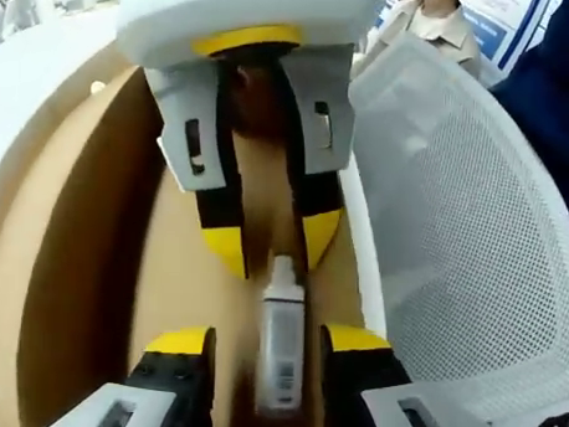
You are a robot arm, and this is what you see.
<question>From where this photo was taken, how far away is the small white tube located at [281, 337]?
1: 14.5 cm
2: 20.8 cm</question>
<answer>1</answer>
<question>As seen in the photo, which lies farther from the camera: the spot at [178, 312] or the spot at [239, 401]?
1: the spot at [178, 312]
2: the spot at [239, 401]</question>
<answer>1</answer>
<question>Camera-to-spot at [285, 189] range?
1: 10.4 cm
2: 15.6 cm
3: 23.3 cm</question>
<answer>3</answer>
<question>Tell which is farther away: the spot at [92, 305] or the spot at [247, 240].
1: the spot at [247, 240]
2: the spot at [92, 305]</question>
<answer>1</answer>
<question>From the camera's point of view, which is nearer: the spot at [291, 230] or the spot at [420, 222]?
1: the spot at [291, 230]
2: the spot at [420, 222]</question>
<answer>1</answer>
<question>I'd like to know the distance between the spot at [285, 189] and the spot at [178, 312].
1: 13.6 cm
2: 27.8 cm</question>
<answer>1</answer>
